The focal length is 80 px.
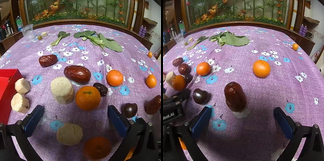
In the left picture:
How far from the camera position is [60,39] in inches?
10.49

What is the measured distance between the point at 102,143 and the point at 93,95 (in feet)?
0.205

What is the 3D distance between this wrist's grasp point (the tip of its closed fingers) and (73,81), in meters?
0.041

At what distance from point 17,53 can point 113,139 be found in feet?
1.304

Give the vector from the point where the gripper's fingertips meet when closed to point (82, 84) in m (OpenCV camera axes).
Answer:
(0.012, -0.032, 0.009)

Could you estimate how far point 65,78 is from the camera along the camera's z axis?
108 mm

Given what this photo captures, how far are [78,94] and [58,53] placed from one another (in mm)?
149

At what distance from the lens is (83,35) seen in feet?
0.938

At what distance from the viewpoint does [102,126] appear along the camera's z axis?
94 millimetres

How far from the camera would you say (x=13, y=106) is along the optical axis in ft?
0.262

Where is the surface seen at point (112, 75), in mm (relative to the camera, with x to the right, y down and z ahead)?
(57, -10, 129)

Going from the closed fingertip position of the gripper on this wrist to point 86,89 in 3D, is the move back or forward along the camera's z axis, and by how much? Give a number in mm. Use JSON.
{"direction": "back", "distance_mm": 29}

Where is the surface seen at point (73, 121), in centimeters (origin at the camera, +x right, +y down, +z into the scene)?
(-0.9, 5.9, 9.8)

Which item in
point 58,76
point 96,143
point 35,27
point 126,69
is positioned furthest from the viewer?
point 35,27

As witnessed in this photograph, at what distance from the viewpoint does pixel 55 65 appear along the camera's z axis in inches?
6.68

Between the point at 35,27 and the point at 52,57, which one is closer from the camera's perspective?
the point at 52,57

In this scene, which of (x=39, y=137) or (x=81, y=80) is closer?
(x=39, y=137)

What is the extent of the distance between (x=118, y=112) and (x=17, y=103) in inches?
5.75

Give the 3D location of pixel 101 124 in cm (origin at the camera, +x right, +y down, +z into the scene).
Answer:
(3.2, 6.4, 9.6)

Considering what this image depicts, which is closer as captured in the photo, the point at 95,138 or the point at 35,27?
the point at 95,138

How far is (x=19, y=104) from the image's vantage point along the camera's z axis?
8.2cm

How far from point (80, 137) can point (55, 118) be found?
2.03 inches

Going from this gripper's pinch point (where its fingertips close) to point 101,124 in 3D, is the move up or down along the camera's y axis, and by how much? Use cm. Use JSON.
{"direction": "down", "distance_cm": 2.4}

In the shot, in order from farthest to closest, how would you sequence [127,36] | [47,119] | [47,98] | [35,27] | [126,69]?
[35,27] > [127,36] > [126,69] > [47,98] > [47,119]

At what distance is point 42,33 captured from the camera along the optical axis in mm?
299

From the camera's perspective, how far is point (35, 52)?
206mm

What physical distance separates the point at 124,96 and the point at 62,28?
19.40 inches
